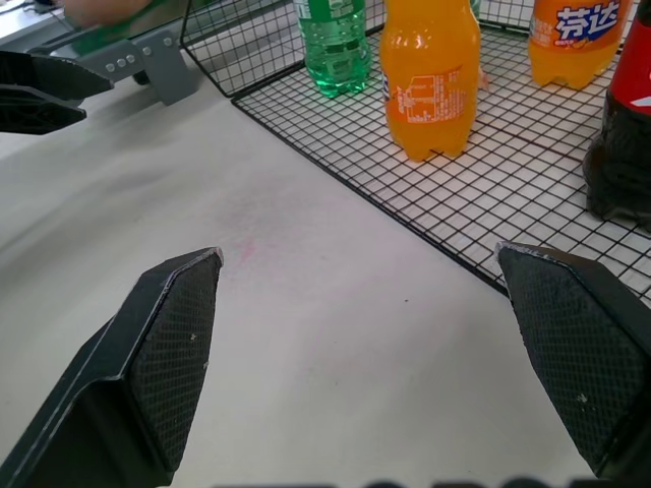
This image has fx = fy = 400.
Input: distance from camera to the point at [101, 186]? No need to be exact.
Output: The camera is 0.35m from the point at [101, 186].
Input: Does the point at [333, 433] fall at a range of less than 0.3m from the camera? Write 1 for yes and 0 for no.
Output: 1
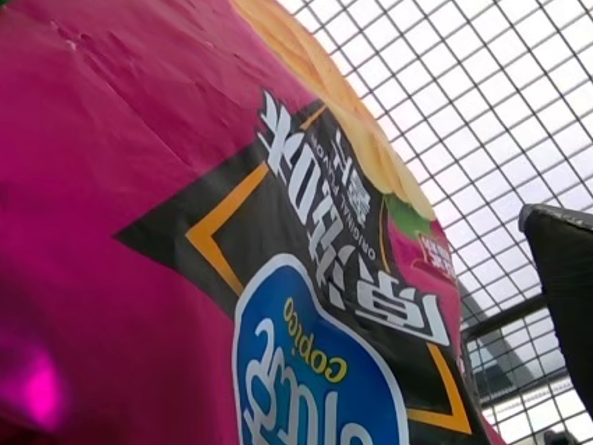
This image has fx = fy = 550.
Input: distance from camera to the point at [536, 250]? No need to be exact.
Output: The camera is 0.10m from the point at [536, 250].
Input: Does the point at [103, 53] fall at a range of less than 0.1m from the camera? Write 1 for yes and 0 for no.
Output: 1
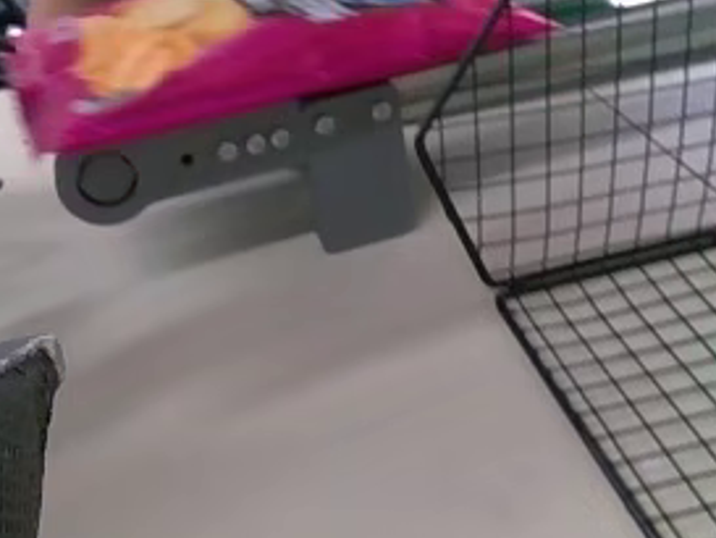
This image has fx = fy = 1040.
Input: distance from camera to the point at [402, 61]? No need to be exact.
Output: The camera is 0.41m from the point at [402, 61].
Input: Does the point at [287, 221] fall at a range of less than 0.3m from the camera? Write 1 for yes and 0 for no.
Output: 0
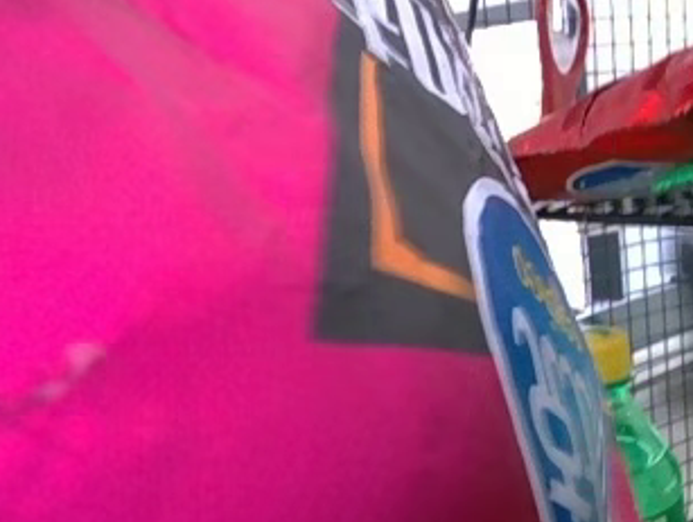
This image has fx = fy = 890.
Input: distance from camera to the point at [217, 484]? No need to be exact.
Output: The camera is 0.07m from the point at [217, 484].
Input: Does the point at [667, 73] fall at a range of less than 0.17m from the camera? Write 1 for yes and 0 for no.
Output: 0
